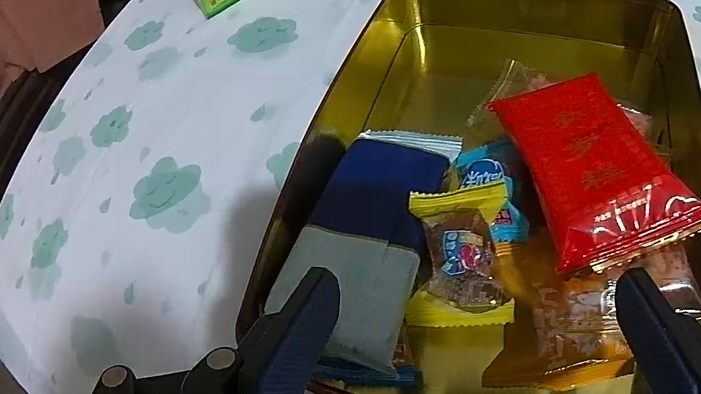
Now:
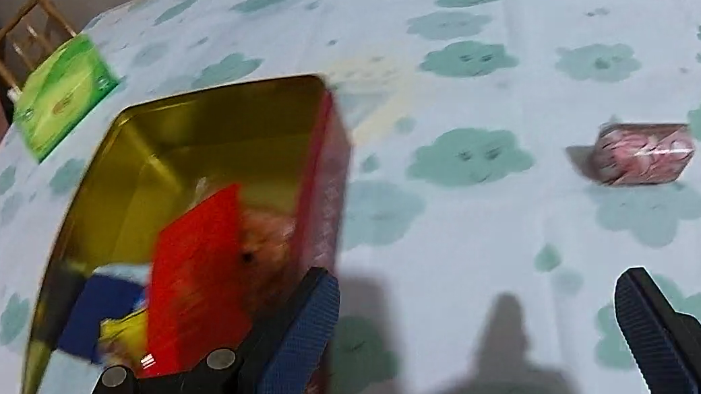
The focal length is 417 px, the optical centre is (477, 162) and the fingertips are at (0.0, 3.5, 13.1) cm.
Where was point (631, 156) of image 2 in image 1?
out of view
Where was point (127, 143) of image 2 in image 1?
[403, 5]
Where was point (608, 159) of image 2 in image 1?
out of view
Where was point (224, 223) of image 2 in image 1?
[611, 108]
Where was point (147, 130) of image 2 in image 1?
out of view
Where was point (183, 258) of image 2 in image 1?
[572, 133]
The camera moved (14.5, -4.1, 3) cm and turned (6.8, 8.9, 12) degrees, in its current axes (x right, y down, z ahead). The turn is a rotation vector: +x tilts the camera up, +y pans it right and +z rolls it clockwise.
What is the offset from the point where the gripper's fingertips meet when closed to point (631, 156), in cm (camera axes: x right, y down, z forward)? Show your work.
In image 1: out of view, so can't triangulate
Estimated depth ≈ 19.9 cm
Right of the camera ≈ 7.7 cm
Down from the camera ≈ -0.3 cm
Offset = (right, down, depth) − fingertips = (7.7, -0.3, 19.9) − (0.0, 3.5, 13.1) = (7.7, -3.8, 6.8) cm
If I closed now, would that point be between the fingertips? no
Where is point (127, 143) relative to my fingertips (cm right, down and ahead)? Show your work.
In image 1: (403, 5)
Lens distortion: too large to triangulate
Estimated depth ≈ 21.6 cm
Right of the camera ≈ -24.7 cm
Down from the camera ≈ -1.3 cm
Offset = (right, down, depth) − fingertips = (-24.7, -1.3, 21.6) − (0.0, 3.5, 13.1) = (-24.7, -4.8, 8.5) cm
If I closed now, would that point be between the fingertips? no
